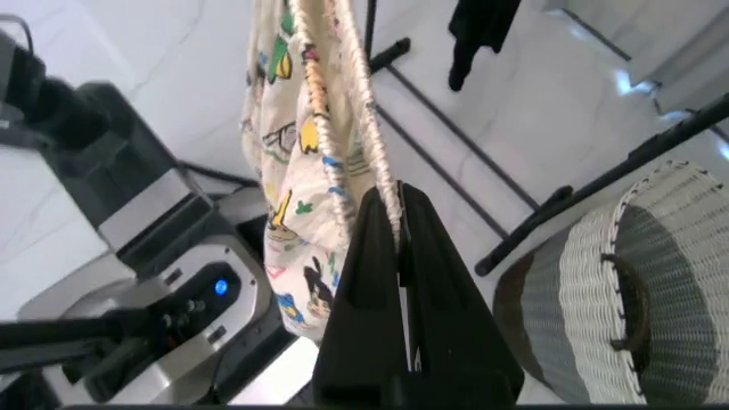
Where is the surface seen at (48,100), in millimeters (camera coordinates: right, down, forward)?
(-411, -138, 477)

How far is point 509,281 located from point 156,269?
800 millimetres

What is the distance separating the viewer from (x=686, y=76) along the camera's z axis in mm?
1163

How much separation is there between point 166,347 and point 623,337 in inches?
25.86

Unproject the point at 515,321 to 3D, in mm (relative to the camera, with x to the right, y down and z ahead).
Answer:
(363, 275, 873)

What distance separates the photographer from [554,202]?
3.630 feet

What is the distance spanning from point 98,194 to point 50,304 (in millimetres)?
293

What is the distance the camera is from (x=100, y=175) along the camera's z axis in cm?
55.1

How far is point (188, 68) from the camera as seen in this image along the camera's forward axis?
1.197 meters

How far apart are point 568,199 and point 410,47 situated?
76.3 cm

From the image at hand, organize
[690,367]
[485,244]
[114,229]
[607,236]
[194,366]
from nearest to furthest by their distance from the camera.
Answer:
[194,366] → [114,229] → [607,236] → [690,367] → [485,244]

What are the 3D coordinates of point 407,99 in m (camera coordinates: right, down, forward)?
(0.148, -0.351, 1.223)

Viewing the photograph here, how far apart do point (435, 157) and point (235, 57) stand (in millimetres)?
742

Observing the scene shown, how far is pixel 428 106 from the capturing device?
1.210 metres

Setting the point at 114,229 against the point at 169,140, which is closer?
the point at 114,229

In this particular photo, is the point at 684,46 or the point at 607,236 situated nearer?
the point at 607,236

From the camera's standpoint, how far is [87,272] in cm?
68.9

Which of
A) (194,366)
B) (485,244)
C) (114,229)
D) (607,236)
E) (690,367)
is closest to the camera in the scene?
(194,366)

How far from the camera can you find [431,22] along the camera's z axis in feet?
4.402

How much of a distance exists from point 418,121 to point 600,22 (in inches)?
31.60

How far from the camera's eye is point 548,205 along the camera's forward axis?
3.629 ft

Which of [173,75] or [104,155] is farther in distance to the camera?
[173,75]

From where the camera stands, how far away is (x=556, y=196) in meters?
1.120
